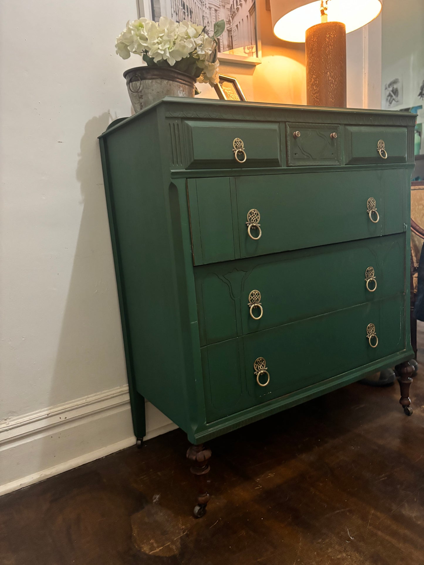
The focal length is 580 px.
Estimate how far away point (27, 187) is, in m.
1.768
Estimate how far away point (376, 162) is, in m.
1.854
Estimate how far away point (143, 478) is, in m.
1.823
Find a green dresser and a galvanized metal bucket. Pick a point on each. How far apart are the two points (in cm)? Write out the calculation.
Green dresser: pixel (258, 256), depth ~ 164.5 cm
Galvanized metal bucket: pixel (156, 85), depth ~ 163.8 cm
Difference in the image plane ~ 55.8 cm
Depth difference = 164.5 - 163.8 = 0.7 cm
Distance = sqrt(difference in the image plane**2 + depth difference**2) = sqrt(55.8**2 + 0.7**2) = 55.8 cm
